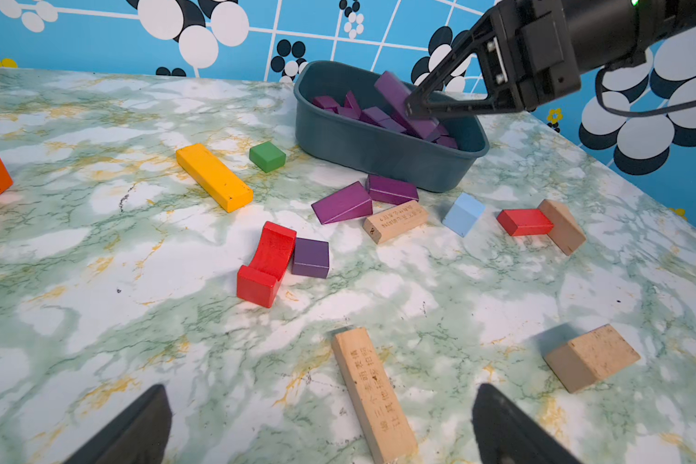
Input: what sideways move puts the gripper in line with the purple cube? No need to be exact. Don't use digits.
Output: left three millimetres
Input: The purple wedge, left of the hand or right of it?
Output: right
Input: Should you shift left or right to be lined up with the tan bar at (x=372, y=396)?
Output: right
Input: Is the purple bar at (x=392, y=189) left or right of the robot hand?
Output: right
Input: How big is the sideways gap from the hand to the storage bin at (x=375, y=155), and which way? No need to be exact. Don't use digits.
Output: right seventy-two millimetres
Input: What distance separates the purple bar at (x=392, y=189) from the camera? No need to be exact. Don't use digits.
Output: three hundred sixty-five millimetres
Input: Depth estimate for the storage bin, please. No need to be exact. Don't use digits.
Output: three hundred sixty-nine millimetres
